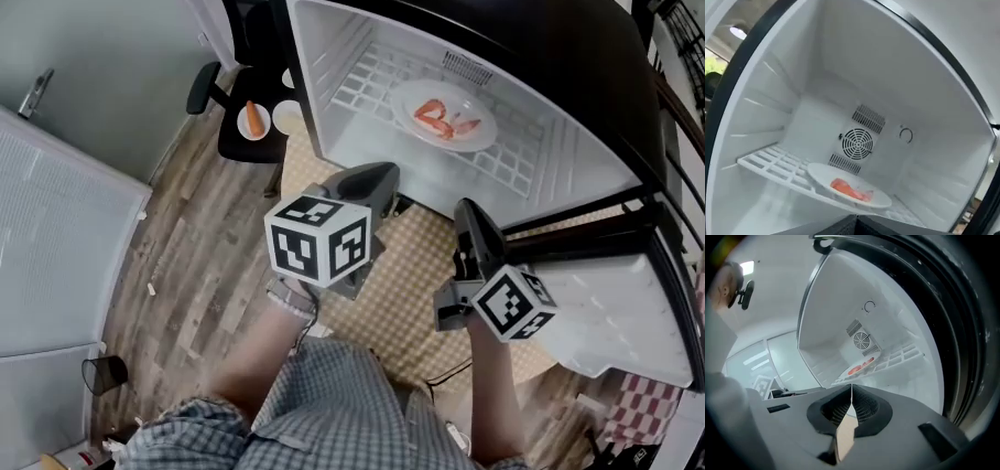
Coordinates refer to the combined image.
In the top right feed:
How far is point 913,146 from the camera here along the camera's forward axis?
36.5cm

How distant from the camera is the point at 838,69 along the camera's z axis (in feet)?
1.00

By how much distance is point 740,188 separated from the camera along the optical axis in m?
0.14

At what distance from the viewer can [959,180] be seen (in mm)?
195

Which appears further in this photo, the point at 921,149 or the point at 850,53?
the point at 921,149

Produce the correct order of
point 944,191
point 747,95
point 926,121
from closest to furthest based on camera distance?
point 747,95 → point 944,191 → point 926,121

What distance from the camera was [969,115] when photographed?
0.620 feet

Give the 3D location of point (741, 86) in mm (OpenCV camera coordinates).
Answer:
(-99, -33, 100)

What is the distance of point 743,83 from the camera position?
10.1 centimetres

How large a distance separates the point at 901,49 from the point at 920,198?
306 mm

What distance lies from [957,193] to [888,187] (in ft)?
0.66

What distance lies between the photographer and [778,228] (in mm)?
194

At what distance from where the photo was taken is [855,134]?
1.055 feet

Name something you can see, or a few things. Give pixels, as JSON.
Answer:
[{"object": "food", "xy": [850, 191]}, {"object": "plate", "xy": [823, 180]}]

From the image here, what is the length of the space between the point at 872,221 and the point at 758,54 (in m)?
0.17

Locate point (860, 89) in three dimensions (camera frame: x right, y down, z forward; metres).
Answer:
(0.019, -0.072, 0.339)

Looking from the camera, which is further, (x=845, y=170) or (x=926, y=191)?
(x=845, y=170)

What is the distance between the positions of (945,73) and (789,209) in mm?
436
